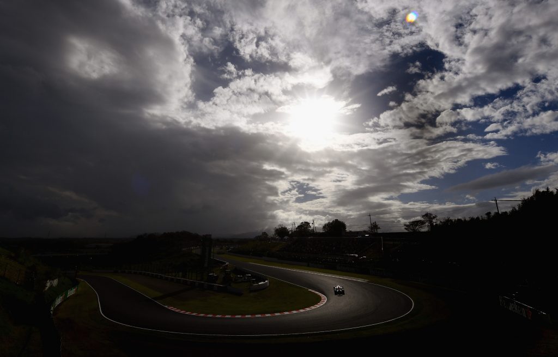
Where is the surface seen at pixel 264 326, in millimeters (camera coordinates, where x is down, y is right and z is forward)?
(12564, -1275, 21688)

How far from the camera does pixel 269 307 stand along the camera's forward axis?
29.5 metres

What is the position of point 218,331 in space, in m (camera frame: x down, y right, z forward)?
(12.17, -4.83, 20.27)

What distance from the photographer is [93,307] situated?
31031 mm

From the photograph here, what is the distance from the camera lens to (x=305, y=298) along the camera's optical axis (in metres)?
33.6

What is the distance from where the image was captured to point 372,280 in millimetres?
45125

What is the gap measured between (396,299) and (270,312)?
15859 millimetres

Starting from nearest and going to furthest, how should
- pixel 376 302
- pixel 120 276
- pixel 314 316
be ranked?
1. pixel 314 316
2. pixel 376 302
3. pixel 120 276

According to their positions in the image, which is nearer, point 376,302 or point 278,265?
point 376,302

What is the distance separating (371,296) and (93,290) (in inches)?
1778

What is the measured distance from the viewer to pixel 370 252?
7788 cm

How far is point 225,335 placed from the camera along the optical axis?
19.3m

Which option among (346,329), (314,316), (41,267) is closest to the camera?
(346,329)

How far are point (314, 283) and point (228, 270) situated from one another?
28852mm

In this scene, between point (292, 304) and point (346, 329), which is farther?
point (292, 304)

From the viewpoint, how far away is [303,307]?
94.4ft

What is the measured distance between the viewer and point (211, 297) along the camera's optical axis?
3581cm

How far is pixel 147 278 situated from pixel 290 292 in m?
41.1

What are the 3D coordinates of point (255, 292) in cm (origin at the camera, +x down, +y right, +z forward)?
(1812, -369, 4056)

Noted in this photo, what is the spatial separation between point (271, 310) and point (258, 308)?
6.08 ft

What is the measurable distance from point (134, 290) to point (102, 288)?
9248 millimetres

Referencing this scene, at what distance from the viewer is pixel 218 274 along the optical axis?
64.5 meters

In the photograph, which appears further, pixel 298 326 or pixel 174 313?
pixel 174 313
